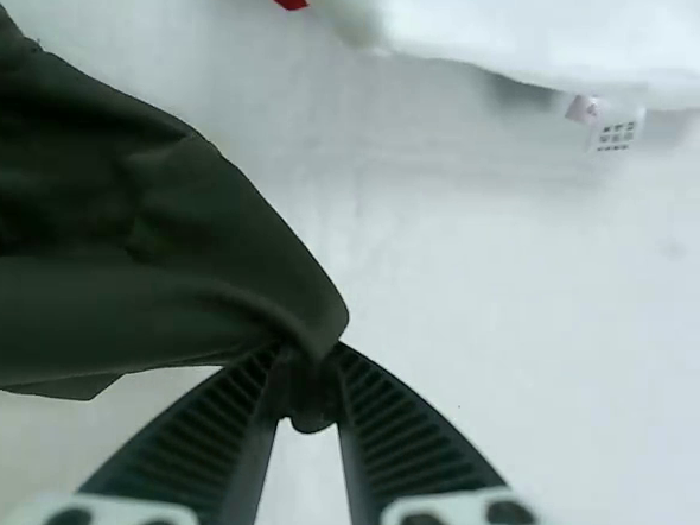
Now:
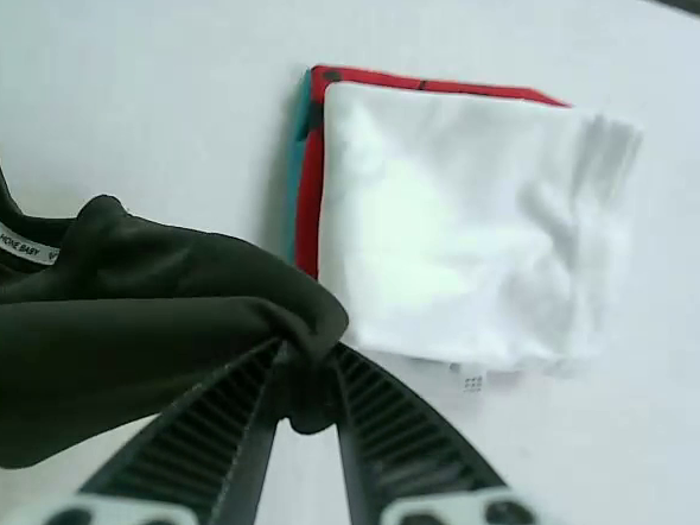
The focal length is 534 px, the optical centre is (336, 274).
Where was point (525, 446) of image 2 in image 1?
[658, 249]
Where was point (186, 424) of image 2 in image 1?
on the gripper
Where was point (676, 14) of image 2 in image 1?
out of view
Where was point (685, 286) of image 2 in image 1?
out of view
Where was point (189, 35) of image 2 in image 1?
out of view
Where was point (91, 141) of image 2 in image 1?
out of view
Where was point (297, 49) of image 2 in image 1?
out of view
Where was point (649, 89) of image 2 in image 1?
out of view
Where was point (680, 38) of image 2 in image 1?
out of view
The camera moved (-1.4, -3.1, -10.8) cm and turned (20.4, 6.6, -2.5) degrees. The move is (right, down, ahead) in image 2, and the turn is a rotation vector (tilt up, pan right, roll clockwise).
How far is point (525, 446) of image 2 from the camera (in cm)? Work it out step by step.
In image 1: (658, 249)
Lens distortion: small
With the camera's turn undone = (658, 249) rotated by (-20.4, -6.6, 2.5) degrees = (589, 453)
Disparity in x = 589 - 525 = 64 px
Pixels from centre = 589 - 336 = 253 px
Depth = (focal length * move right - pixels from centre * move ahead) / disparity = (534 * (-1.4) - 253 * (-10.8)) / 64 = (-747.6 - (-2732.4)) / 64 = 1984.8 / 64 = 31.0 cm
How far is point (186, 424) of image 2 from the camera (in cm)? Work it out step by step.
In image 1: it moves with the camera, so can't triangulate
Estimated depth ≈ 9.7 cm
